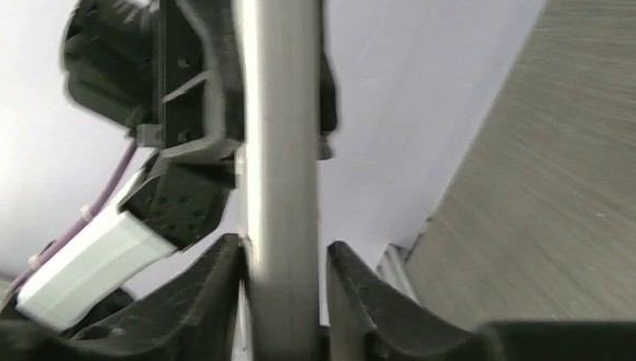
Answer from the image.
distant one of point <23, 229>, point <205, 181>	point <23, 229>
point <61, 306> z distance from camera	38.7 centimeters
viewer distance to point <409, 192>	76.5 centimeters
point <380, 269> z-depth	78.5 centimeters
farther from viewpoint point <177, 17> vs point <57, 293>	point <57, 293>
